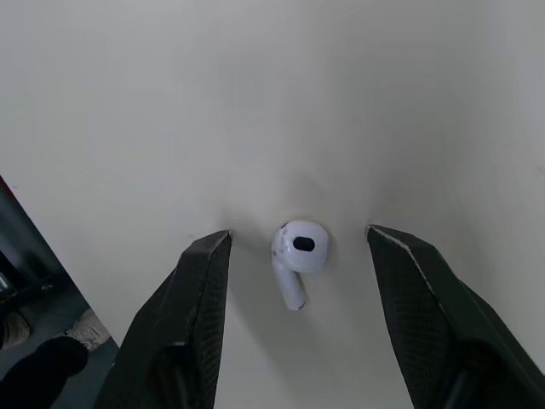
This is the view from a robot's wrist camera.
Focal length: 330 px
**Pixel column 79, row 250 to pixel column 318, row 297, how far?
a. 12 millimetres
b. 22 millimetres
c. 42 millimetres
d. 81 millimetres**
d.

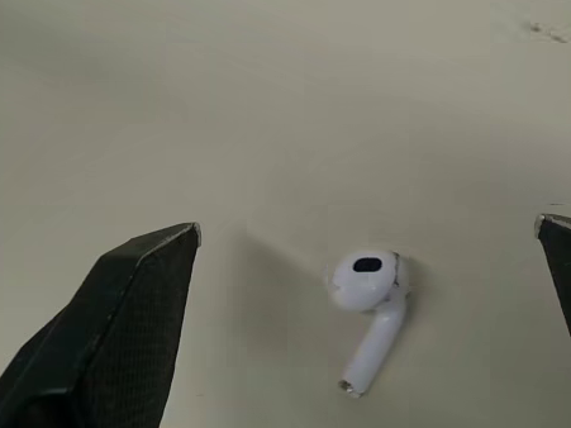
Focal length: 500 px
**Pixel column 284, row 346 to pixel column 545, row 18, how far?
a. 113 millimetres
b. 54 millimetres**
a.

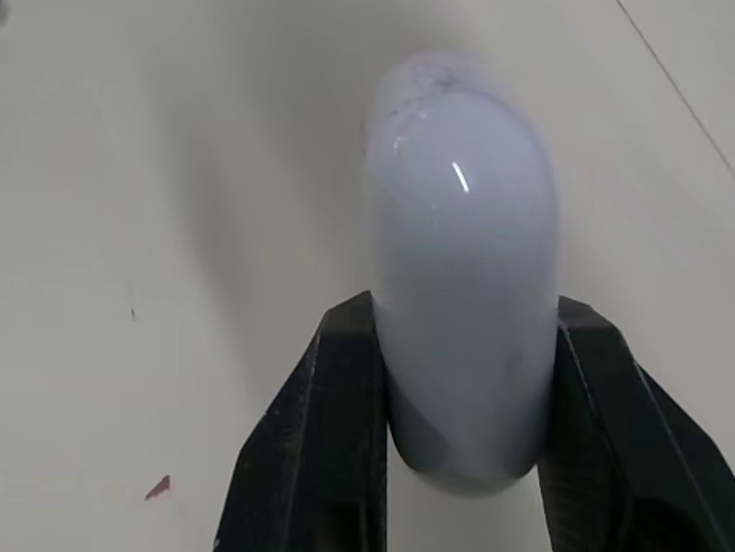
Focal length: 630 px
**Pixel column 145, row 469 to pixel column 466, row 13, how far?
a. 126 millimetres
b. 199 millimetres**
b.

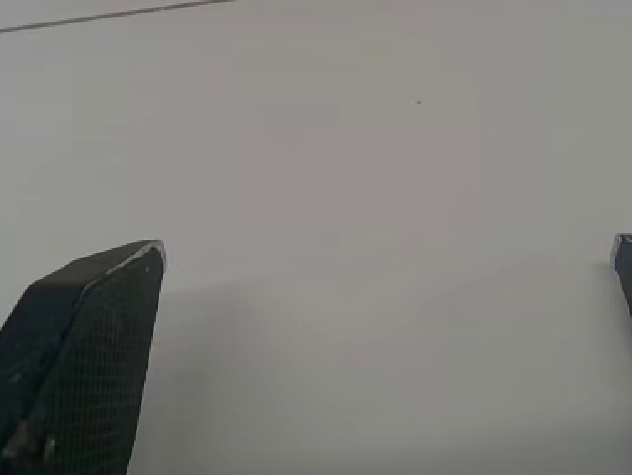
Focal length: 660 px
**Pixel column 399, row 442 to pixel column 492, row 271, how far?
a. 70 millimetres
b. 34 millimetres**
b.

